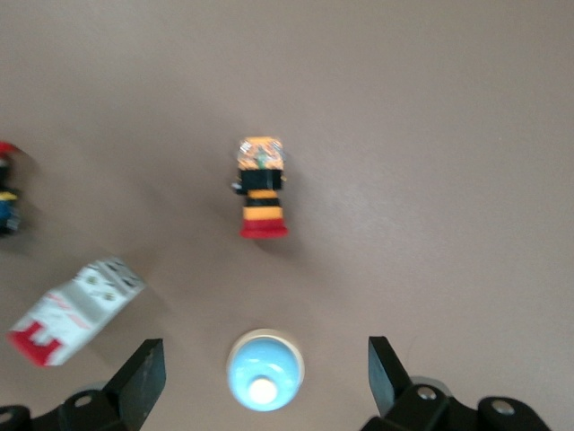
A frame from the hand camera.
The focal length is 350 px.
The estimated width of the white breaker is 4.4 cm.
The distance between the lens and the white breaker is 23.7 cm.
